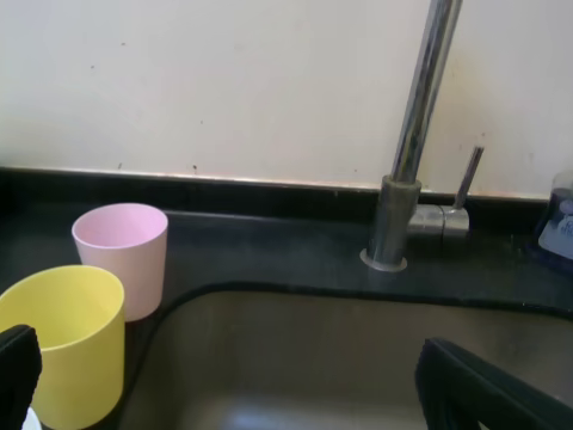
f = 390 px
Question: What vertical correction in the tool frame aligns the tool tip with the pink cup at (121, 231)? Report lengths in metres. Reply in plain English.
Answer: The up/down move of the end effector in its own frame that lines it up with the pink cup at (121, 231) is 0.097 m down.

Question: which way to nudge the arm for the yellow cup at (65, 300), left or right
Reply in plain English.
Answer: To line up with the yellow cup at (65, 300), the gripper must shift left.

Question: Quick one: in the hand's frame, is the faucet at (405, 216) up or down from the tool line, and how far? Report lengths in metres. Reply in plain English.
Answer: The TCP, moving up or down in the gripper's frame to center on the faucet at (405, 216), needs to go 0.104 m down.

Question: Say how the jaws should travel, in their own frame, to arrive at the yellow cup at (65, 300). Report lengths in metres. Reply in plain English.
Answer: Using the gripper's own axes, the move from the fingertips to the yellow cup at (65, 300) is 0.114 m left, 0.097 m down and 0.128 m forward.

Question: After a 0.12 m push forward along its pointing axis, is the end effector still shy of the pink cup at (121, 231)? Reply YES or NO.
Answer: YES.

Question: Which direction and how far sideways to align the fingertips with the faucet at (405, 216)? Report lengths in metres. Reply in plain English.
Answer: Measured sideways from the fingers, the position of the faucet at (405, 216) is 0.163 m right.

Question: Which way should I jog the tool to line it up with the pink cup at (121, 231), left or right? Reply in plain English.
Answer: To bring the tool in line with the pink cup at (121, 231), nudge it left.

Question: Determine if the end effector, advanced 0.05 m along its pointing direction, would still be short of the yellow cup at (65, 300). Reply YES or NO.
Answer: YES.

